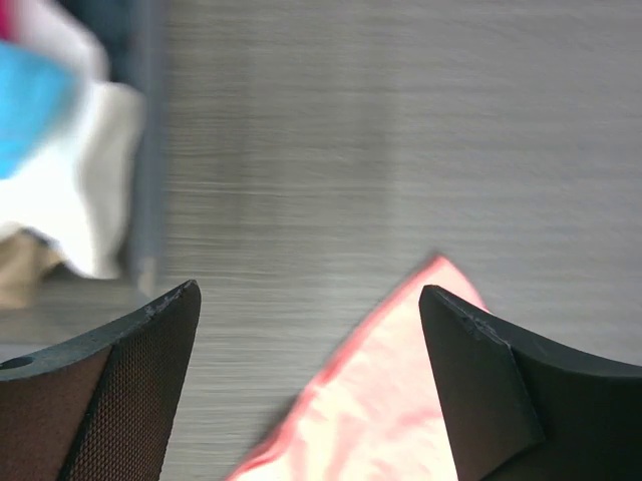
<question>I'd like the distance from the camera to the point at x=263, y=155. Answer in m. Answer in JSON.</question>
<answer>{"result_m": 0.298}</answer>
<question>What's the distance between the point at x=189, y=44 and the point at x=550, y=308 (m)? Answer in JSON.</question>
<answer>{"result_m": 0.347}</answer>
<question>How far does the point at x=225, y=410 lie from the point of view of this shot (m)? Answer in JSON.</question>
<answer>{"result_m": 0.324}</answer>
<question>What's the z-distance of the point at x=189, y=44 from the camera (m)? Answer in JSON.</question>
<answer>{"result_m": 0.287}</answer>
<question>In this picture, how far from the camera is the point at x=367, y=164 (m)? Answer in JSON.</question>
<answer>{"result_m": 0.300}</answer>
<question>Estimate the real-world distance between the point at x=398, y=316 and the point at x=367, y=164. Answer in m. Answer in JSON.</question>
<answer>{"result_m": 0.122}</answer>
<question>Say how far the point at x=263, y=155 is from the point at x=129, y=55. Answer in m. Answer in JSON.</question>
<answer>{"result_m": 0.121}</answer>
